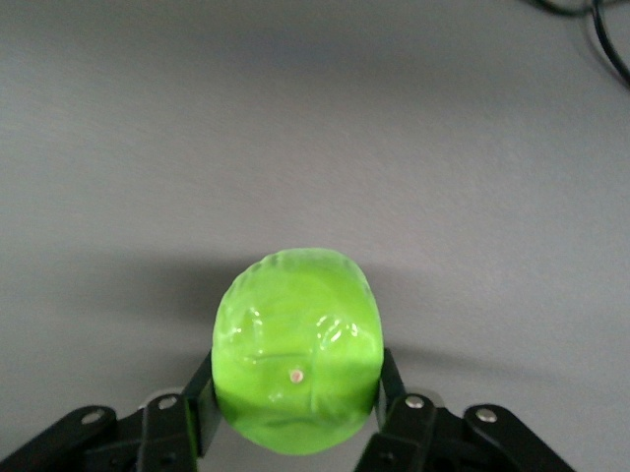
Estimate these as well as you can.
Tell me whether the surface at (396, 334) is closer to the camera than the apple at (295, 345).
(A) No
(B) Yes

A

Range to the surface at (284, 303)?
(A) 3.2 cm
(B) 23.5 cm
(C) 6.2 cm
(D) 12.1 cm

D

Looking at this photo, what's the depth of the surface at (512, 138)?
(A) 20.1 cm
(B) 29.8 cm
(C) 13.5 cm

A

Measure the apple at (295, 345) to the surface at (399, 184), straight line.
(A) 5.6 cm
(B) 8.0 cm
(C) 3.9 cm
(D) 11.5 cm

D

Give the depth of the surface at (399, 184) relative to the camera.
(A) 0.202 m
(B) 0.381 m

A

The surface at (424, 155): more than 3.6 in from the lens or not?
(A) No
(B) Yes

B

